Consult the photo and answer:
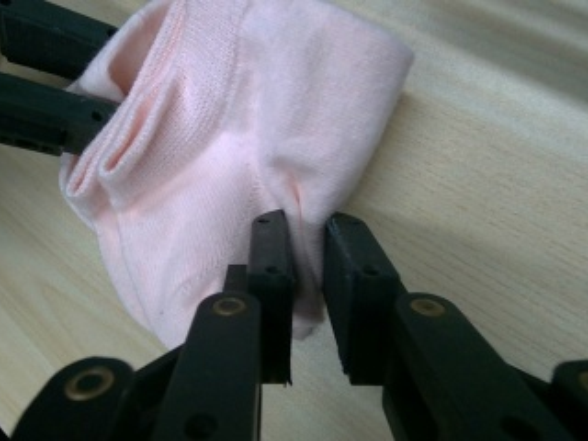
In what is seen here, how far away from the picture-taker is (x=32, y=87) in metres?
0.101

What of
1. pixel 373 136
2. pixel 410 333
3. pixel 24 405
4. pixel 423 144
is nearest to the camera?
pixel 410 333

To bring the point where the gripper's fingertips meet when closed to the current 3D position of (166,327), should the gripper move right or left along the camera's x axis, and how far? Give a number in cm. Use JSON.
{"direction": "left", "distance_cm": 3.2}

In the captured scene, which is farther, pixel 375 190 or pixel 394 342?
pixel 375 190

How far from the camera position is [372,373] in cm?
7.4

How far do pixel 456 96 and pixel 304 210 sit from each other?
5.2cm

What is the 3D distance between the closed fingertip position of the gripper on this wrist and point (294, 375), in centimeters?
4.0

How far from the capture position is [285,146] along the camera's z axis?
0.269ft

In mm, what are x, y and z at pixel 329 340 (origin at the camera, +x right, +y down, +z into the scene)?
(10, 34, 114)

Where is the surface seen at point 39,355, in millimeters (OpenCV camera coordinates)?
(-100, 53, 151)

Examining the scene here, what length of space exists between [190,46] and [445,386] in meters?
0.081

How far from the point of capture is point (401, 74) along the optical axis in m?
0.079

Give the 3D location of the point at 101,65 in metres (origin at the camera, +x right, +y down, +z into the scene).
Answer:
(-0.049, -0.040, 0.099)

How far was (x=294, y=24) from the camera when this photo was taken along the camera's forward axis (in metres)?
0.079

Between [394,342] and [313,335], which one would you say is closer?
[394,342]

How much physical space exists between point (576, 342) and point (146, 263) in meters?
0.103

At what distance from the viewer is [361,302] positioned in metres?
0.070

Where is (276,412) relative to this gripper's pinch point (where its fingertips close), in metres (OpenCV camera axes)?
(-0.008, 0.052, 0.008)

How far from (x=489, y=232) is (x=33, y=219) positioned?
0.523 feet

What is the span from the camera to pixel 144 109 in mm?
90

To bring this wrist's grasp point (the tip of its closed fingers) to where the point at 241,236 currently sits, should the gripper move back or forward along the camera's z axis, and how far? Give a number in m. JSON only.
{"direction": "back", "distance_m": 0.022}

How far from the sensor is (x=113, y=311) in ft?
0.457

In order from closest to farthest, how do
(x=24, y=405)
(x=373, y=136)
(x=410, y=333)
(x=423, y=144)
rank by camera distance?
(x=410, y=333)
(x=373, y=136)
(x=423, y=144)
(x=24, y=405)

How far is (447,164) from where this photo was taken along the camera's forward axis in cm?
10.5

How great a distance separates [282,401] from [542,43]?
4.63 inches

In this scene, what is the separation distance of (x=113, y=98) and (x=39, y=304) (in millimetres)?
93

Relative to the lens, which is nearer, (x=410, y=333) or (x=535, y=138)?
(x=410, y=333)
